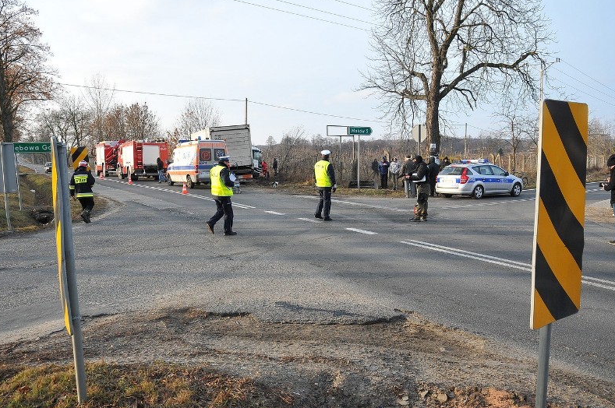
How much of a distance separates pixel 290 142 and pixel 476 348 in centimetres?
3346

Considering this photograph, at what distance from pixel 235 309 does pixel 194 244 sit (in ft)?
16.2

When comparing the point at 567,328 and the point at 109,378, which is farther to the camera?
the point at 567,328

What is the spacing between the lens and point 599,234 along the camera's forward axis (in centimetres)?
1185

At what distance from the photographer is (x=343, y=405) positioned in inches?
131

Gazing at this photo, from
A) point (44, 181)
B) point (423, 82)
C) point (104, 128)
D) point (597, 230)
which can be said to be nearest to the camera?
point (597, 230)

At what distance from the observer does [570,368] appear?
13.3 ft

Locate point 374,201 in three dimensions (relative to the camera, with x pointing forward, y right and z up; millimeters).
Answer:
(20755, 2764, 112)

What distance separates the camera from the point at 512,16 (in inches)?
979

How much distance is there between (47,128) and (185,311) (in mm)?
51774

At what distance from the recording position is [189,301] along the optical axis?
20.0 feet

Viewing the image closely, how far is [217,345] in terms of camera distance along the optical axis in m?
4.51

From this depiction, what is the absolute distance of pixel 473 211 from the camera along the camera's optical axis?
55.1 ft

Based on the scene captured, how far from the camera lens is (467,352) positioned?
14.5ft

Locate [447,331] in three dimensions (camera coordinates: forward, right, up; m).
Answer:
(5.00, 1.39, -1.27)

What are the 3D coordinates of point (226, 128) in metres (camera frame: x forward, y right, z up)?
(29.56, -4.76, 4.46)

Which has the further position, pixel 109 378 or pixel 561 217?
pixel 109 378

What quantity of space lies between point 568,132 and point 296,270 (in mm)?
5583

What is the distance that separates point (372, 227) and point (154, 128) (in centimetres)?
5683

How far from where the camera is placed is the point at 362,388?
3553 mm

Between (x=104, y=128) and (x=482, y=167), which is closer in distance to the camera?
(x=482, y=167)

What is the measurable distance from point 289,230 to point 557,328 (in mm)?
7803

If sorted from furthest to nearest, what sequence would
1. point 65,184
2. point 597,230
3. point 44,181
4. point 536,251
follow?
1. point 44,181
2. point 597,230
3. point 65,184
4. point 536,251
